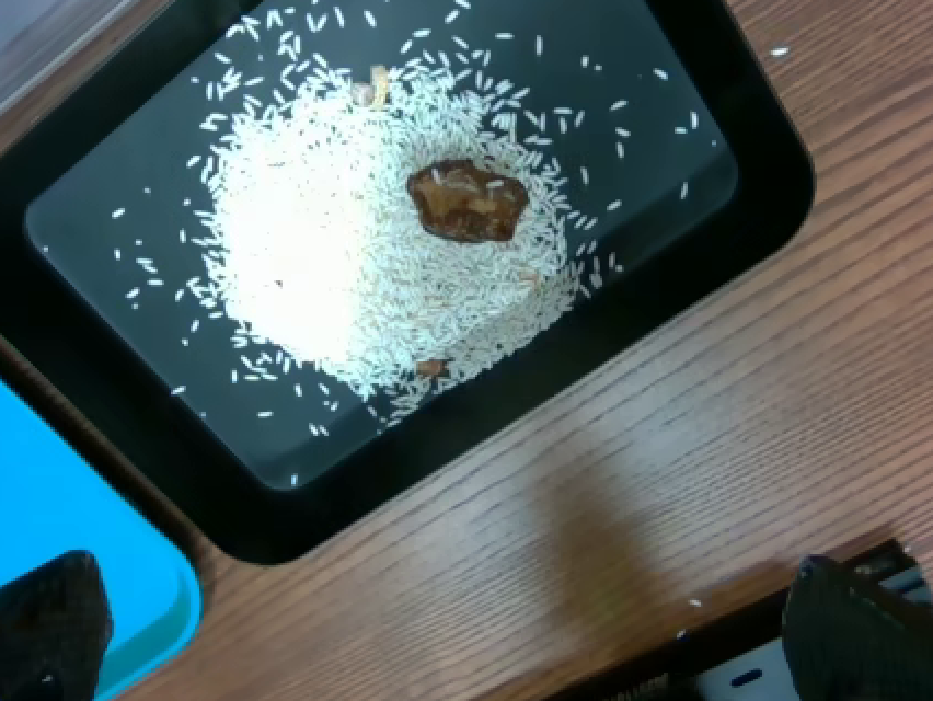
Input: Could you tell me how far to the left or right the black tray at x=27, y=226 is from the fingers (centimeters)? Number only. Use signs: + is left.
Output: 17.0
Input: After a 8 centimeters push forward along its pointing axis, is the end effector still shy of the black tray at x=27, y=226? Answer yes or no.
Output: Yes
